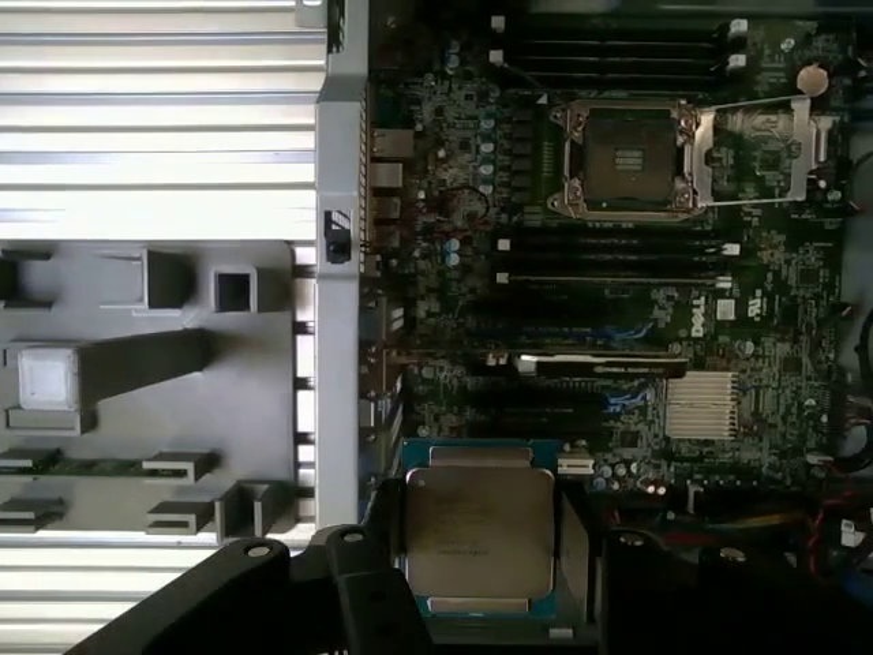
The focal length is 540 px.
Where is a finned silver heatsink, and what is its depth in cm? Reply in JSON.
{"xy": [703, 405], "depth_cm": 35.3}
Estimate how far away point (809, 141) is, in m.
0.313
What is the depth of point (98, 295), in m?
0.374
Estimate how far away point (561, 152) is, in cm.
34.7
